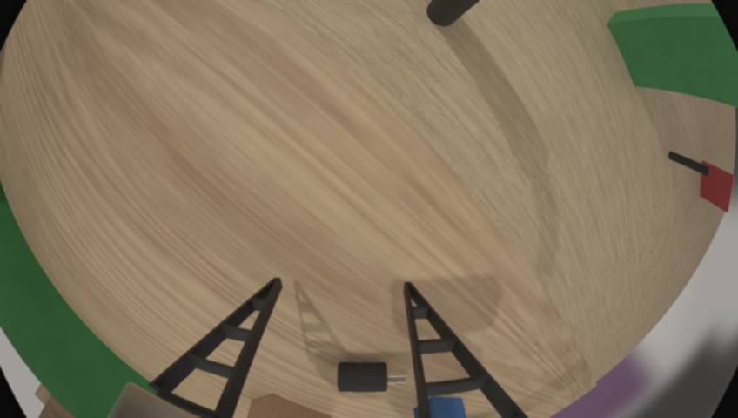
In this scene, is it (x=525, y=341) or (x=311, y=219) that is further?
(x=525, y=341)

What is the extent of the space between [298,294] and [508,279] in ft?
0.471

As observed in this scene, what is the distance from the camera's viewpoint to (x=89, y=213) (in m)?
0.126

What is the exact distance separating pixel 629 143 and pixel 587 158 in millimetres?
356

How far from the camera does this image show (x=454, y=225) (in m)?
0.132

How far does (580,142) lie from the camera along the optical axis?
69.1 cm

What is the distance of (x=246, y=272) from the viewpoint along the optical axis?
0.144 metres

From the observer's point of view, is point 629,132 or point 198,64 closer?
point 198,64

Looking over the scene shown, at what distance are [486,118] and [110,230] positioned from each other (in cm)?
85.2

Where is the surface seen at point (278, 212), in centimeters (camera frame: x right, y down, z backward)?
(-4.9, 0.2, -12.7)

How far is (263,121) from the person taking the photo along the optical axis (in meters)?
0.108

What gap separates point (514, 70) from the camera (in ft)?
1.995

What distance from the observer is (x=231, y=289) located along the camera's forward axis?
5.94 inches

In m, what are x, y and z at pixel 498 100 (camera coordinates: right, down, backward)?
(0.400, -0.336, -0.651)

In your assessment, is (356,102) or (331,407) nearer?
(356,102)

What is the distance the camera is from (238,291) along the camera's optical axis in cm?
15.1

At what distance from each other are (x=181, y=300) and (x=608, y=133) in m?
1.333

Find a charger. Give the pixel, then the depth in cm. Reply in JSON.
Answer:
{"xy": [367, 376], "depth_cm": 16.5}
